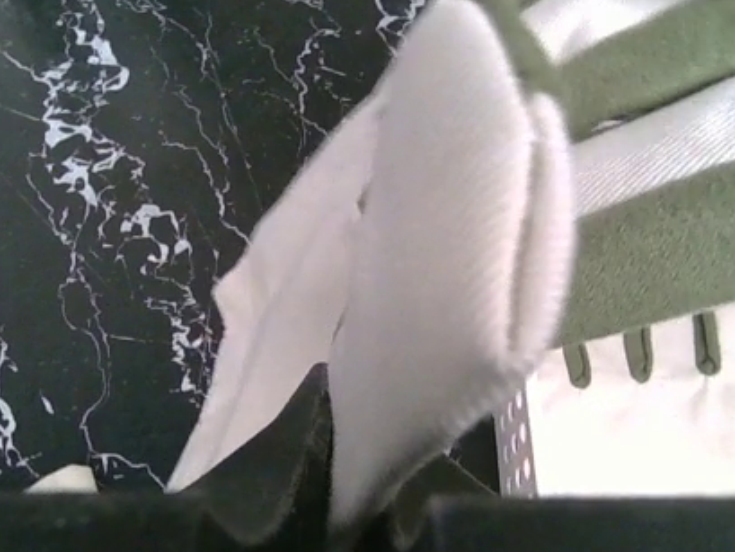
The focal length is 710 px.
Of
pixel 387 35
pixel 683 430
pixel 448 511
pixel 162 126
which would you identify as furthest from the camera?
pixel 387 35

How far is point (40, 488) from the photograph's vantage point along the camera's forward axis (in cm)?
31.0

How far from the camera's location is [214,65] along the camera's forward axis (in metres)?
0.458

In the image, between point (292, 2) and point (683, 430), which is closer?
point (683, 430)

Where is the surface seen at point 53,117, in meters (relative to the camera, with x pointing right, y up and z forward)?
(-0.192, 0.097, 0.425)

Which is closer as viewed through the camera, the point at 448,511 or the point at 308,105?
the point at 448,511

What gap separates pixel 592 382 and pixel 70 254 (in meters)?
0.280

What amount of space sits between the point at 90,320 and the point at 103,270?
0.030 m

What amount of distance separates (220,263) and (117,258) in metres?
0.056

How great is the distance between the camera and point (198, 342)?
1.181 feet

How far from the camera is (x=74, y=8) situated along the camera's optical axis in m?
0.474

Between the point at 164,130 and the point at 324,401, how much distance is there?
34.8cm

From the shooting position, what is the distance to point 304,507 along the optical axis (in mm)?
79

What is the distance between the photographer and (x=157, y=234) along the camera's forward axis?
390mm

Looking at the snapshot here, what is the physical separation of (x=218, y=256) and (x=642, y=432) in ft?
0.769

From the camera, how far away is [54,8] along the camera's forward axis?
1.552 ft

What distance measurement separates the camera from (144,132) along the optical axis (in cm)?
42.6

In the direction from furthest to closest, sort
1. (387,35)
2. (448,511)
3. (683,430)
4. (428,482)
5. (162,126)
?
(387,35) > (162,126) > (683,430) > (428,482) > (448,511)

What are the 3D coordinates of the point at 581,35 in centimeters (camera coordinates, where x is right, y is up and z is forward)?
(3.8, 4.2, 12.5)

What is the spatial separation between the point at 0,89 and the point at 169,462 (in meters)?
0.267

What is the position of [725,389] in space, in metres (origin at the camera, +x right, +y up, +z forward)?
(0.173, -0.055, 0.342)

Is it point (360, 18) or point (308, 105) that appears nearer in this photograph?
point (308, 105)

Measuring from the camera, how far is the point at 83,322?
1.180 ft
